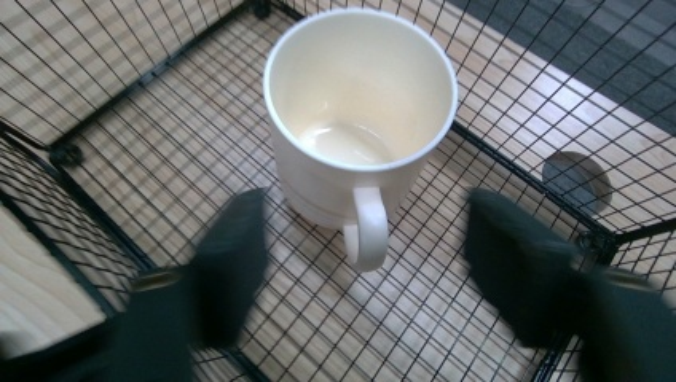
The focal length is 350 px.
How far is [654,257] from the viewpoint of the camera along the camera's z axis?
0.200 meters

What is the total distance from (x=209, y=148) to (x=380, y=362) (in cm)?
17.1

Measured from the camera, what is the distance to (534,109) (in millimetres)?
259

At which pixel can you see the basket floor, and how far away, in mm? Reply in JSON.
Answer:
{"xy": [160, 144], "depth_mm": 233}

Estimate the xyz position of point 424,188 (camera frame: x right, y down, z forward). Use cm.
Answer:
(5.9, -0.1, 23.3)

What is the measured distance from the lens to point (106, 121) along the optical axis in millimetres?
238

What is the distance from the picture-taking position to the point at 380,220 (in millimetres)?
127

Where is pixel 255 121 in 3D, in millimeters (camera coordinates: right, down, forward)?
(-57, -48, 243)

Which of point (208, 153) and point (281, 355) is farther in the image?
point (208, 153)

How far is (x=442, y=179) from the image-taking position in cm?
23.6

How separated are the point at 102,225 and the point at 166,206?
3.7 cm

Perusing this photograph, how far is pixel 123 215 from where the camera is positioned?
21.5 cm

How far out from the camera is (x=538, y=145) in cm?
24.9

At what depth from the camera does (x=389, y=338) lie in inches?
7.75

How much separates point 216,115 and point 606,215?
27.2cm

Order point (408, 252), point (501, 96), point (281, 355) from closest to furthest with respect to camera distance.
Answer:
point (281, 355), point (408, 252), point (501, 96)

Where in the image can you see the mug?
(359, 120)

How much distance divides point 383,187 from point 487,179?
129 millimetres

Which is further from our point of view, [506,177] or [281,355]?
[506,177]
